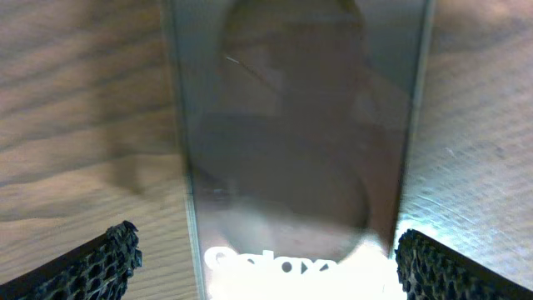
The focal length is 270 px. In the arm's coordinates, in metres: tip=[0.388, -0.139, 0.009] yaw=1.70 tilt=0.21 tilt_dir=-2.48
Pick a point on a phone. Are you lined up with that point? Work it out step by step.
Phone: at (298, 71)
Going straight down, the gripper lands at: (270, 222)
Gap right in the image ≈ 0.009 m
Gap up in the image ≈ 0.059 m
Image right, in the arm's axes = (cos(yaw), sin(yaw)) = (cos(1.70), sin(1.70)) = (-0.129, 0.992)
Image up, in the arm's axes = (-sin(yaw), cos(yaw)) = (-0.992, -0.129)
Move = gap right × image right + gap up × image up = 0.009 × (-0.129, 0.992) + 0.059 × (-0.992, -0.129) = (-0.060, 0.001) m
Target = tip + move = (0.388, -0.139) + (-0.060, 0.001) = (0.328, -0.138) m
Length of the move = √((-0.060)² + 0.001²) = 0.060 m
Lined up (within 0.02 m)? 0.060 ≥ 0.02, so no
